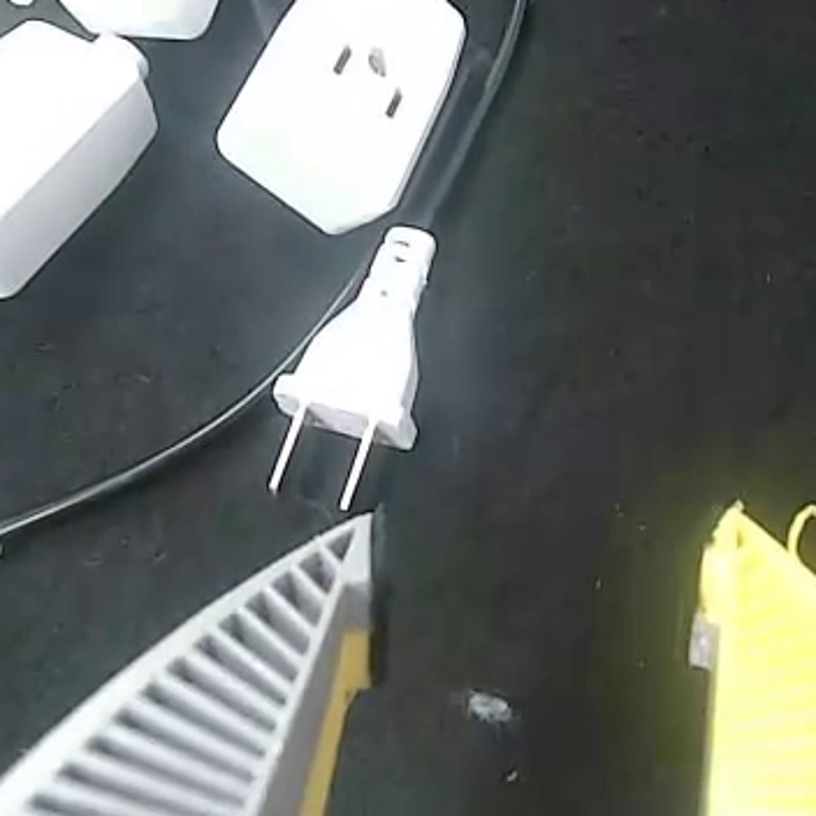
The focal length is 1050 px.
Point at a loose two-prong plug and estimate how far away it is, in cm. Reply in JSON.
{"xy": [348, 376], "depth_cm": 17.6}
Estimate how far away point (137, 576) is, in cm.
17.8
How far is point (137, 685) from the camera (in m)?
0.092
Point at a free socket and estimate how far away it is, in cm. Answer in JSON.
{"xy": [341, 79], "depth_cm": 18.4}
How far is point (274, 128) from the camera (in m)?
0.182
